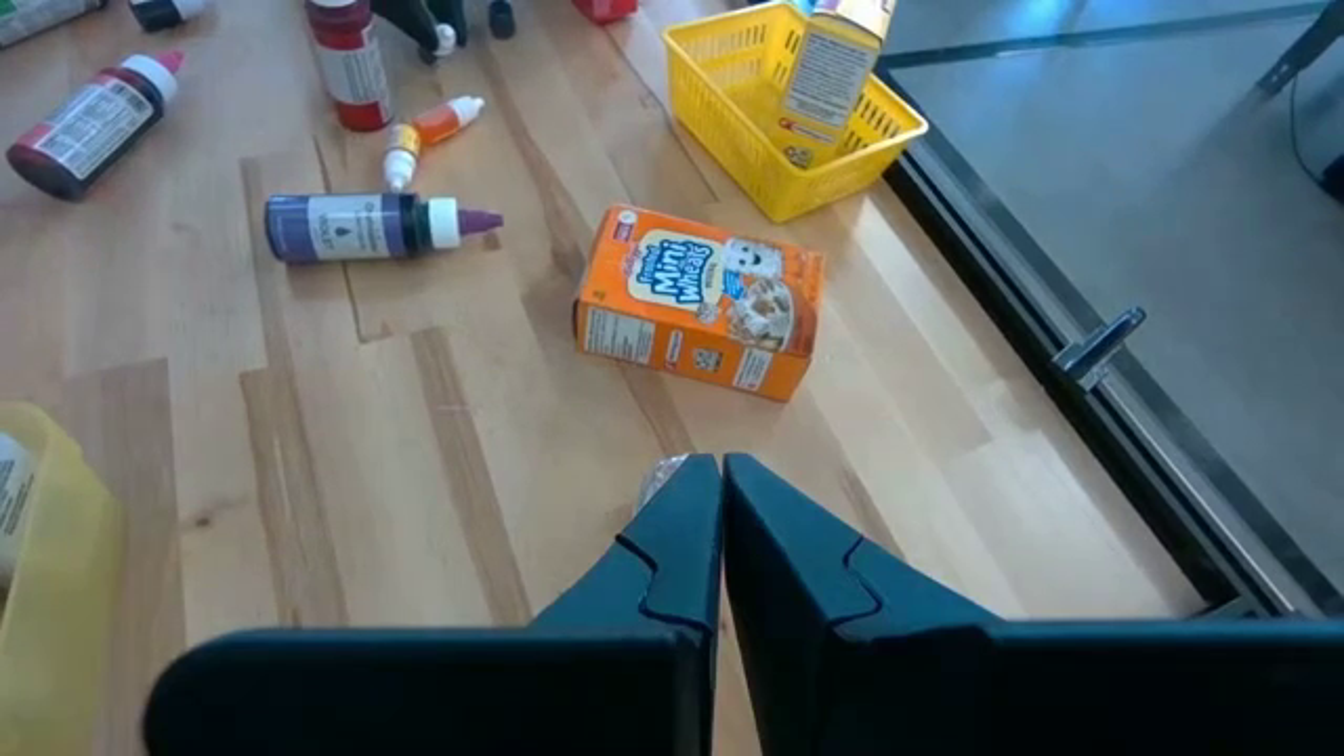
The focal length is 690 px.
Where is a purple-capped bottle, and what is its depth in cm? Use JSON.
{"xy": [324, 227], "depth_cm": 35.4}
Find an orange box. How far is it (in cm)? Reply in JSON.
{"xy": [698, 305], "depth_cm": 34.5}
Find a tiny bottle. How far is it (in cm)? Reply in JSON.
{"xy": [87, 135], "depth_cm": 36.5}
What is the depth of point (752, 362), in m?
0.349
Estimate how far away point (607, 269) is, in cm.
35.1
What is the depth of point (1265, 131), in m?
2.254
